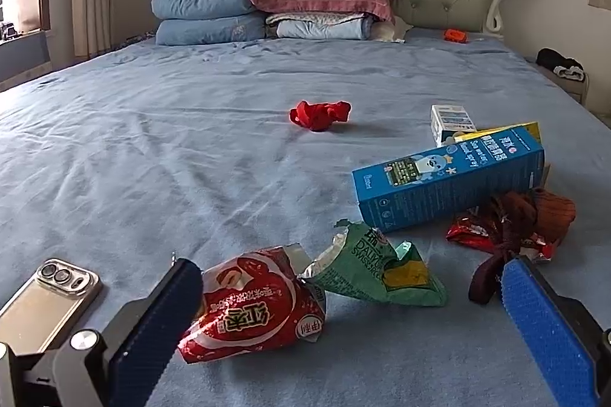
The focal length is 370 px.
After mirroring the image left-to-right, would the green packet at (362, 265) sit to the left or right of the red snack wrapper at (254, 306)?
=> Left.
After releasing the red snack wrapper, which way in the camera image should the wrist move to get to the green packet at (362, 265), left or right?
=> Right.
